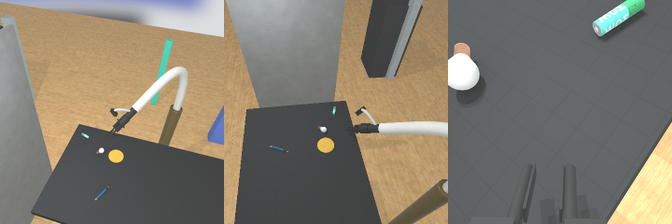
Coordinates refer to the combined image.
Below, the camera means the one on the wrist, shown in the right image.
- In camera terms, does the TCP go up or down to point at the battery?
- Up
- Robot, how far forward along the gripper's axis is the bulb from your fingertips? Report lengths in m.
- 0.076 m
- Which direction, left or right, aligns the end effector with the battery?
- Right
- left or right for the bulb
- Left
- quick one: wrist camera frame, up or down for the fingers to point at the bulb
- Up
